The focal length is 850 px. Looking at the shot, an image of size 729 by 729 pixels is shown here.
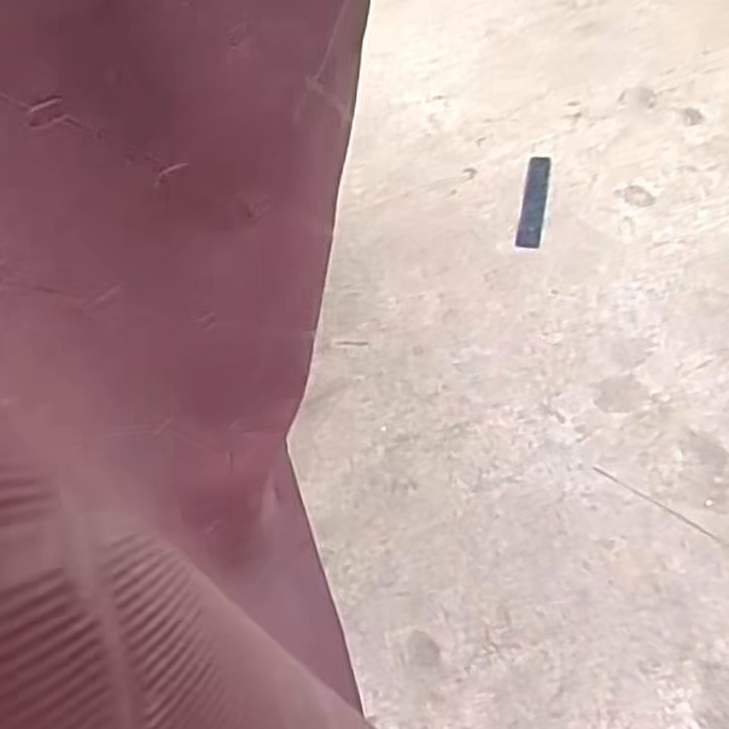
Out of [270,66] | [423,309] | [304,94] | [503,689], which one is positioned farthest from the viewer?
[423,309]

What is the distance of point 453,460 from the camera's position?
0.747 m

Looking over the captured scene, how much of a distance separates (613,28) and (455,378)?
569 millimetres

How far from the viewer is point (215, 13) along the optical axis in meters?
0.247

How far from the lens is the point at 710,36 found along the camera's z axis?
1.045m

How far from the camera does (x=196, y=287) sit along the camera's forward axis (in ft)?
1.026

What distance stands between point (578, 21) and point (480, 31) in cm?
12.9

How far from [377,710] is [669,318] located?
0.452 meters

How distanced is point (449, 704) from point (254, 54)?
0.512 meters

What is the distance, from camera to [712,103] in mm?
981

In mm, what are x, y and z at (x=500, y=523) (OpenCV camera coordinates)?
(114, 133, 710)

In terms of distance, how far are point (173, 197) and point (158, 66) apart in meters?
0.046

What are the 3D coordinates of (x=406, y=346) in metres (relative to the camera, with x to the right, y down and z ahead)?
(0.040, -0.017, 0.815)

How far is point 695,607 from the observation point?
0.665 metres

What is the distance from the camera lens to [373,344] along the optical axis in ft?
2.680

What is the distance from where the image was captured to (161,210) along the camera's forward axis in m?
0.276

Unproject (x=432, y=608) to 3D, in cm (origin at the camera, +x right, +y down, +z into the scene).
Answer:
(5.4, 19.2, 66.6)

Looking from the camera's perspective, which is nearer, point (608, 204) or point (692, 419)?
point (692, 419)

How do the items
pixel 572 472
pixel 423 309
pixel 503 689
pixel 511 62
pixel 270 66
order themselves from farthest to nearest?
pixel 511 62 → pixel 423 309 → pixel 572 472 → pixel 503 689 → pixel 270 66

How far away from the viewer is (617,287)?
83.5 centimetres

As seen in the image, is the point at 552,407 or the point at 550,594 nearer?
the point at 550,594

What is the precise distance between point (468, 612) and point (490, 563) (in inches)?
1.80
